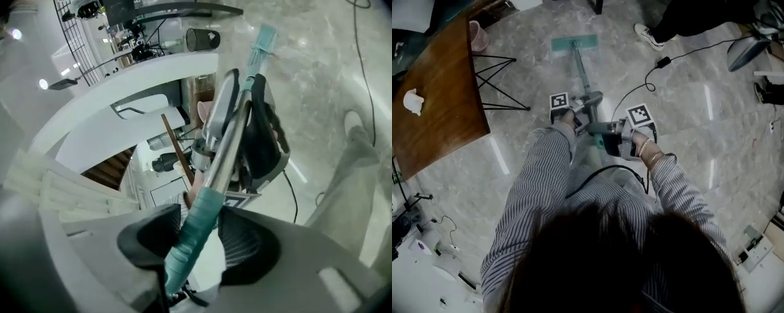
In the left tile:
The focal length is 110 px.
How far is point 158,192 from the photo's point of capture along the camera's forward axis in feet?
7.912

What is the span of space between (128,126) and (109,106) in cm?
41.4

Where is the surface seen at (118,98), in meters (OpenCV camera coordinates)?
(-0.688, -0.505, 0.740)

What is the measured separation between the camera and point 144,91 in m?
1.155

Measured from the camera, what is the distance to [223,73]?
0.850 m

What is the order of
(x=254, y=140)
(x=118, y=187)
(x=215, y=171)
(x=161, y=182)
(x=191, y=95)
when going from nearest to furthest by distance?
1. (x=215, y=171)
2. (x=254, y=140)
3. (x=191, y=95)
4. (x=118, y=187)
5. (x=161, y=182)

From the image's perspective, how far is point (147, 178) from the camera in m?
3.857

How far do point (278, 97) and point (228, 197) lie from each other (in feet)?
2.502

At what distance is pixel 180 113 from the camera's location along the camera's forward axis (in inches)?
65.01

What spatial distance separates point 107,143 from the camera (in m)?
1.383

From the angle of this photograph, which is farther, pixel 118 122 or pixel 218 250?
pixel 218 250

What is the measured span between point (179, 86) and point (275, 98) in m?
1.237

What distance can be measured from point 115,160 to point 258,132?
3.277 m

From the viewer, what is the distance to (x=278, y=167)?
99mm

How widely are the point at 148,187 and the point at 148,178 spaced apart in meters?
0.353

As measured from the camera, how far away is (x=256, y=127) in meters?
0.114

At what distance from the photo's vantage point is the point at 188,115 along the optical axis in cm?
159.6

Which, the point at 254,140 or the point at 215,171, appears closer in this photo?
the point at 215,171

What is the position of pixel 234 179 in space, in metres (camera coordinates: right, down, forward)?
(0.048, 0.029, 0.127)

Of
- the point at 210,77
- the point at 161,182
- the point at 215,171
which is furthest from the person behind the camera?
the point at 161,182

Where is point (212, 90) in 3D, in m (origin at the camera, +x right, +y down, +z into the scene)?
(0.189, -0.786, 1.126)

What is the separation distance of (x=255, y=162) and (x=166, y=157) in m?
1.560
